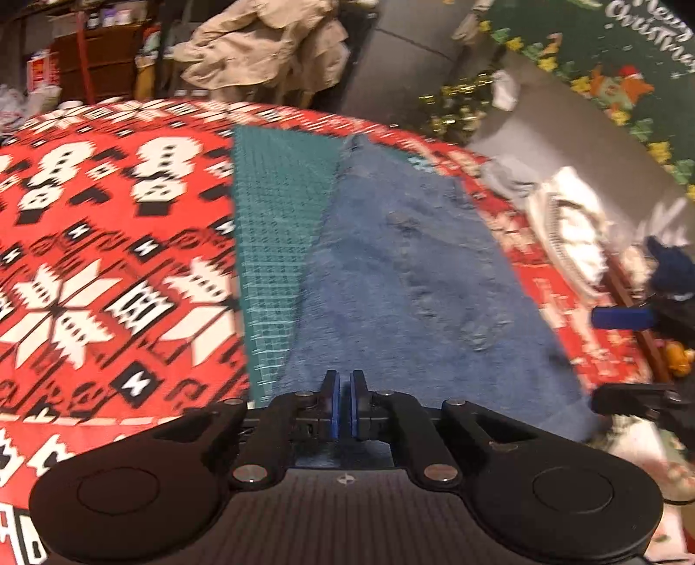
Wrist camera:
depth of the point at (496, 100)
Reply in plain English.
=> The estimated depth of the point at (496, 100) from the camera is 1073 mm.
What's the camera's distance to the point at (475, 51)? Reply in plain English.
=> The camera sees the point at (475, 51) at a depth of 1112 mm.
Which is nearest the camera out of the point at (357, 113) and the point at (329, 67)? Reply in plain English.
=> The nearer to the camera, of the point at (357, 113) and the point at (329, 67), is the point at (329, 67).
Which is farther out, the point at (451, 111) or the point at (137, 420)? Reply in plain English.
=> For the point at (451, 111) versus the point at (137, 420), the deeper object is the point at (451, 111).
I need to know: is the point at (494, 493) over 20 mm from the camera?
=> Yes.
